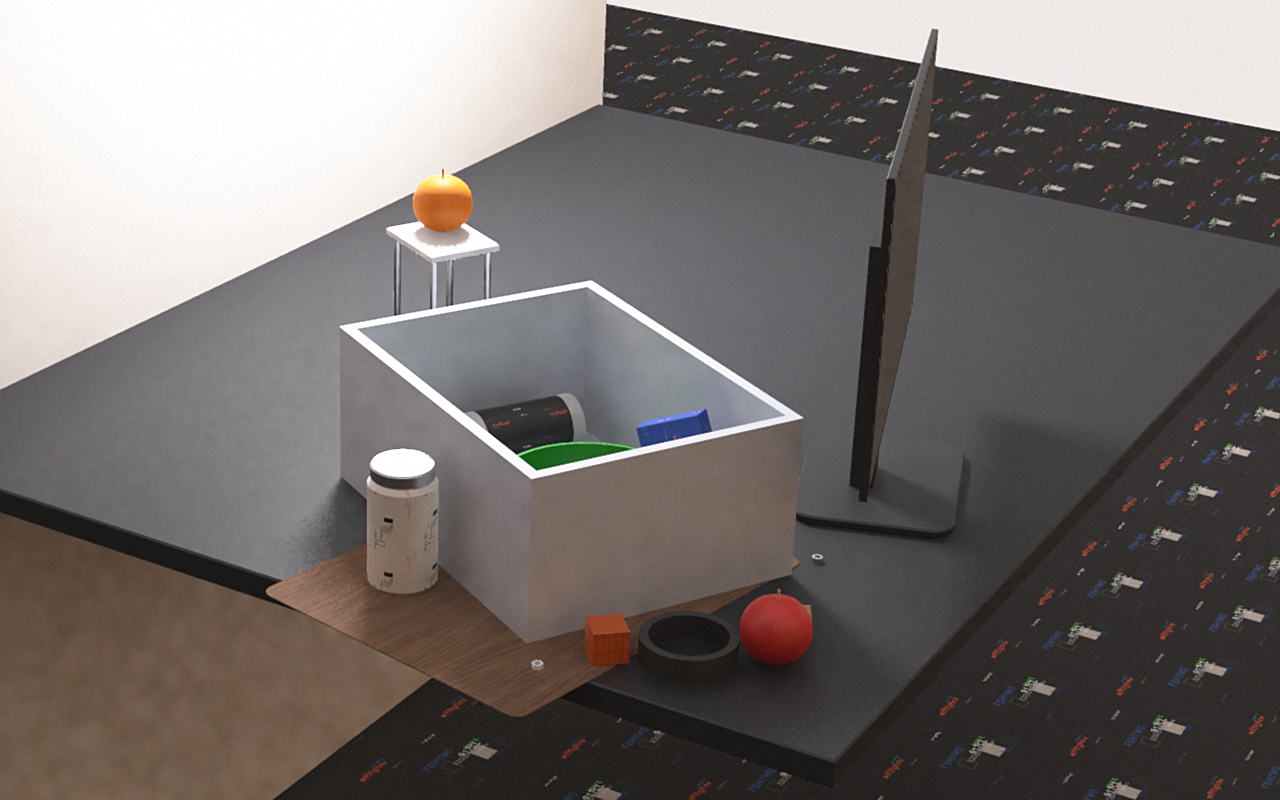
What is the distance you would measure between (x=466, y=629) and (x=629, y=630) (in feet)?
0.536

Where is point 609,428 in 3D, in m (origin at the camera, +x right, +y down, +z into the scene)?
(-0.033, 0.031, 2.699)

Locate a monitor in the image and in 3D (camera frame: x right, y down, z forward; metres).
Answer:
(903, 466), at (0.284, 0.072, 2.680)

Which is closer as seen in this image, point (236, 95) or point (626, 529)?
point (626, 529)

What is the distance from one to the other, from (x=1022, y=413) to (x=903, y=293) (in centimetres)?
32.1

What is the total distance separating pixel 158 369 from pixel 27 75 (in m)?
0.370

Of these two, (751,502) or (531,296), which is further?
(531,296)

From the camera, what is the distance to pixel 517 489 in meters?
2.271

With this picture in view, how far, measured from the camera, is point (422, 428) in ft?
7.950

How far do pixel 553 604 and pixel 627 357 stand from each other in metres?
0.407

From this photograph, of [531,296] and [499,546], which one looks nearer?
[499,546]

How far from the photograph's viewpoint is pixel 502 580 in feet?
7.651

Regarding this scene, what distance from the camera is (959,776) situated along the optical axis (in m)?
3.633

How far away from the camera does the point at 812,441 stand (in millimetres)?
2729

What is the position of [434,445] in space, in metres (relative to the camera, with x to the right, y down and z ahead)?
(-0.199, 0.044, 2.407)

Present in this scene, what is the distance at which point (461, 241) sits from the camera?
2744mm

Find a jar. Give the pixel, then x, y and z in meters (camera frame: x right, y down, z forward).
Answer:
(402, 522), at (-0.224, 0.116, 2.347)

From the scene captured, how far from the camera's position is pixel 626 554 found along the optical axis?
2337 millimetres

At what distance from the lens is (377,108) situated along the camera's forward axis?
332.3 cm
